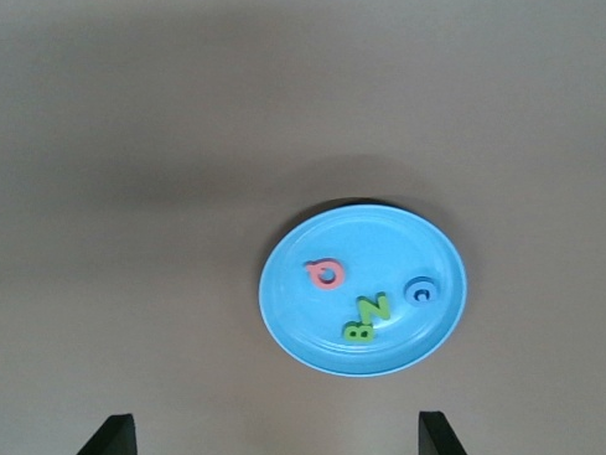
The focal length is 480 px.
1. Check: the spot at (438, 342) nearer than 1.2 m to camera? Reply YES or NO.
YES
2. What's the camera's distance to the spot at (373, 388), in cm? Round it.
54 cm
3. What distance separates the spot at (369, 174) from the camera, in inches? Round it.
17 in
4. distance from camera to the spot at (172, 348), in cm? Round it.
53 cm
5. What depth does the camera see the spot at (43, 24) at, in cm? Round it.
39 cm
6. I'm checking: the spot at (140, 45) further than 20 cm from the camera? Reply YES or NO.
YES
